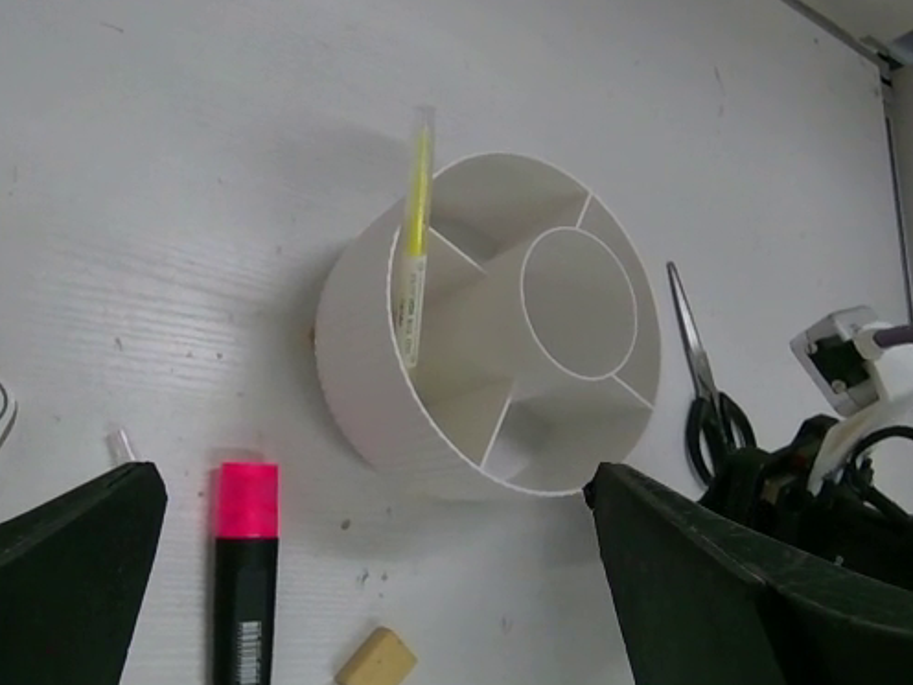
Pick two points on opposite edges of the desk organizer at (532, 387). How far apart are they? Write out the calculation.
Actual span ≈ 16.0 cm
Opposite edges: (354, 445), (628, 242)
Span in the image = √((628 - 354)² + (445 - 242)²) = 341 px
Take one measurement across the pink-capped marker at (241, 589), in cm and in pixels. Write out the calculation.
Actual span ≈ 2.5 cm
Opposite edges: (214, 589), (275, 589)
Span in the image = 275 - 214 = 61 px
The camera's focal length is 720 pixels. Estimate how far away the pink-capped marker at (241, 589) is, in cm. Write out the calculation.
Depth = focal length × actual span / span in the image = 720 × 2.5 / 61 = 29.5 cm
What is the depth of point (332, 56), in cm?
38.2
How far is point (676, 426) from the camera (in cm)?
47.4
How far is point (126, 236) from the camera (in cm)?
31.2
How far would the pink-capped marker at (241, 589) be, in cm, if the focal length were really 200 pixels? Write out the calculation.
Depth = focal length × actual span / span in the image = 200 × 2.5 / 61 = 8.2 cm
